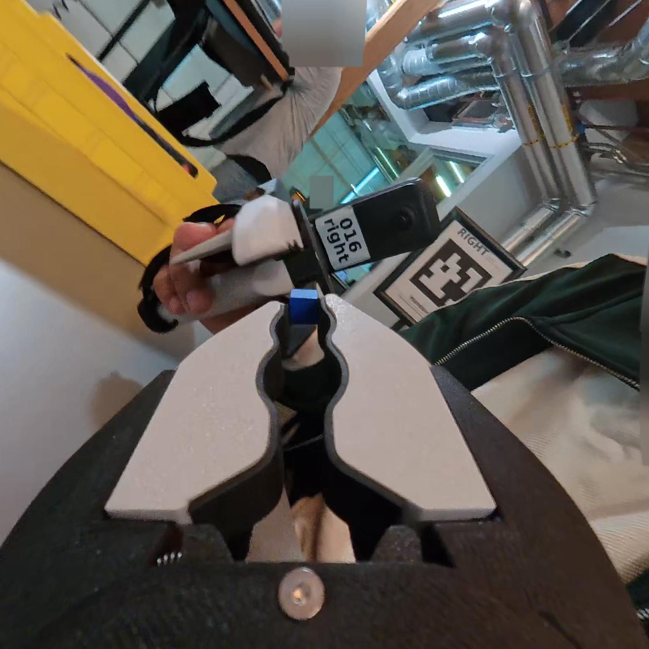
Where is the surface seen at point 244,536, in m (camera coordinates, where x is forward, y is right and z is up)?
(0.213, -0.046, -0.120)

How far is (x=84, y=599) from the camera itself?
51 mm

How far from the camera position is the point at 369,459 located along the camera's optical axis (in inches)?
2.83

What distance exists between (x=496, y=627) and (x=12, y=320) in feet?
0.797

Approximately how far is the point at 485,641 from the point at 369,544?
0.785 ft

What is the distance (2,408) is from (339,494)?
16.5 centimetres

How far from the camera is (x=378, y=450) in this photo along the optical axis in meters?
0.074

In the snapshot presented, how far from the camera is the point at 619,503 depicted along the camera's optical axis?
0.264 metres

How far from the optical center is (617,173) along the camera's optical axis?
3060mm

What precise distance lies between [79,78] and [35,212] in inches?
4.28

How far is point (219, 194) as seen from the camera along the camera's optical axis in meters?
2.036

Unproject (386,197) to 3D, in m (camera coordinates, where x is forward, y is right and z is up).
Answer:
(0.255, 0.039, 0.083)

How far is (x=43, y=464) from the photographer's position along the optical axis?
0.504ft

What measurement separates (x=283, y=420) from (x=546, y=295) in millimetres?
350

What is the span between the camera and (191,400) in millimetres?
84

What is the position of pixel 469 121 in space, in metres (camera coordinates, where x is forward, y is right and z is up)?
(3.677, 1.339, 1.887)

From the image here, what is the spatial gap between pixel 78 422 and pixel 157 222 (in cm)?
24.1

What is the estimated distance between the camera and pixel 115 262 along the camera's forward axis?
345 millimetres
